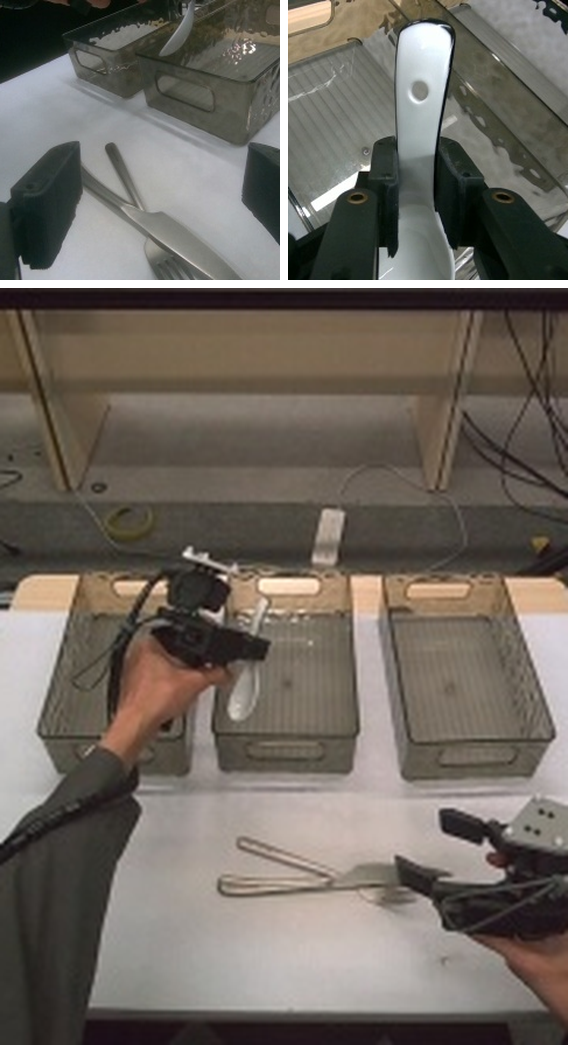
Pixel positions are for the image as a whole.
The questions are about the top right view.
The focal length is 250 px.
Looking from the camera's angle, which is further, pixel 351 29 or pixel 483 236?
pixel 351 29

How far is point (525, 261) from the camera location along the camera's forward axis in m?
0.052

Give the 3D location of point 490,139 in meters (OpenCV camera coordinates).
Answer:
(0.050, 0.000, 0.214)

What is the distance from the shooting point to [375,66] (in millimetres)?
279

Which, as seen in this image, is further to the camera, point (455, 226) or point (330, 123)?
point (330, 123)

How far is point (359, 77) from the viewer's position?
0.267 m

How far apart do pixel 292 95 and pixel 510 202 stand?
9.03 inches

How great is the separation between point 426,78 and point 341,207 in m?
0.048

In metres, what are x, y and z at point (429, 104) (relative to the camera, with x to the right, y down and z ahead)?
(0.000, -0.012, 0.086)

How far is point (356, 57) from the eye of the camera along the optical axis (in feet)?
0.909

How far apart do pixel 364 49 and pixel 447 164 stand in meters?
0.242

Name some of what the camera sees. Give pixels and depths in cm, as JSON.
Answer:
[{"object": "white spoon", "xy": [421, 99], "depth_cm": 8.6}]

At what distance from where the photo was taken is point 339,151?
22.2 centimetres

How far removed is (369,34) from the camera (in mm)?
272

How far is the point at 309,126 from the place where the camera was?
0.223 m

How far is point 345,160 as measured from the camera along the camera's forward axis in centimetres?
22.0

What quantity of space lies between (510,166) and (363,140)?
0.130m

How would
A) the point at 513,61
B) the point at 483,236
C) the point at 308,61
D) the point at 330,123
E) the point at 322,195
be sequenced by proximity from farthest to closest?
the point at 513,61 > the point at 308,61 > the point at 330,123 > the point at 322,195 > the point at 483,236
